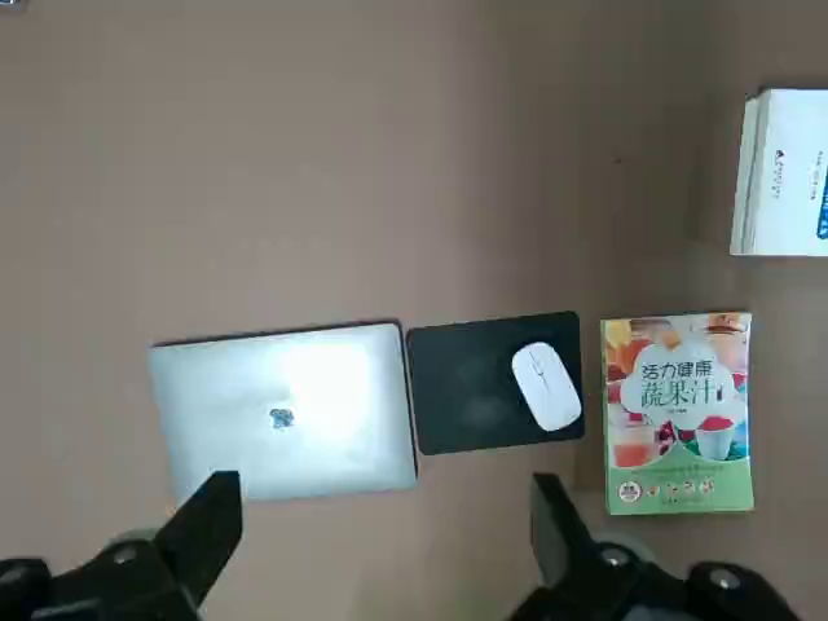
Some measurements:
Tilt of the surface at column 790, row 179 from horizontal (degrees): 1
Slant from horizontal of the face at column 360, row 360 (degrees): 1
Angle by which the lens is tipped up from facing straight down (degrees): 10
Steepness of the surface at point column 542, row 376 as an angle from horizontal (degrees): 7
